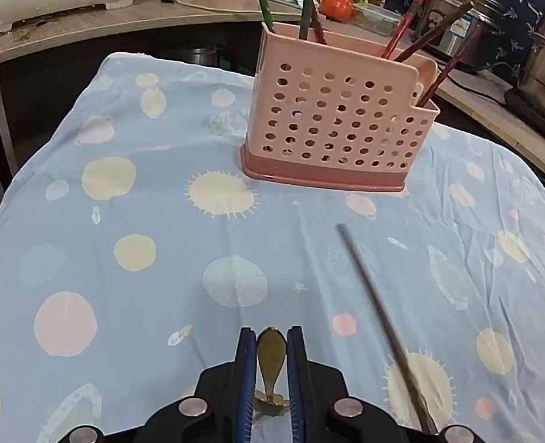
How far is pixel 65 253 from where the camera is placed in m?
0.251

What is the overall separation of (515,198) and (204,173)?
43.4cm

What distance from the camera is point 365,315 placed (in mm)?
268

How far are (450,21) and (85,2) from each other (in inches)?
25.63

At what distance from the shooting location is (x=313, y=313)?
0.263 metres

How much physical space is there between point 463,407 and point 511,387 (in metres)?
0.063

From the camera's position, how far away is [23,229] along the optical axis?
25.7 cm

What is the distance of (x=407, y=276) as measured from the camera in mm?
307

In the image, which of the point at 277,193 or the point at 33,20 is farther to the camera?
the point at 33,20

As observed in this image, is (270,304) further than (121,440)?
Yes

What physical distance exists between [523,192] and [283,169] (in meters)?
0.387

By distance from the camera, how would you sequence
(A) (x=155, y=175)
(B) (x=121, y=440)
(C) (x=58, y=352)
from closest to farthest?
1. (B) (x=121, y=440)
2. (C) (x=58, y=352)
3. (A) (x=155, y=175)

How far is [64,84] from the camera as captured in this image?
60.4cm

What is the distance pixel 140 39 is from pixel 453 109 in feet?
2.312

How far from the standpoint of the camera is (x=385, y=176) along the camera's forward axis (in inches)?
15.18

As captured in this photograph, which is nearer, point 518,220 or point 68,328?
point 68,328

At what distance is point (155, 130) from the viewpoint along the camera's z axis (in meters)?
0.384

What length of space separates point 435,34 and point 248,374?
32.3 cm

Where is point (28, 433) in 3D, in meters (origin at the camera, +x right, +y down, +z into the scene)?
(-0.145, 0.122, 0.149)

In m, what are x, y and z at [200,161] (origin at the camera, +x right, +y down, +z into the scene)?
(-0.074, -0.062, 0.364)

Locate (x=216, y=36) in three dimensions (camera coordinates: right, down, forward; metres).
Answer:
(-0.143, -0.476, 0.836)

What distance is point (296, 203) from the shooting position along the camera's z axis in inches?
13.71

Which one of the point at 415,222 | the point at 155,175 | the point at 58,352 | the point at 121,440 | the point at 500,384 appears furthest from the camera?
the point at 415,222
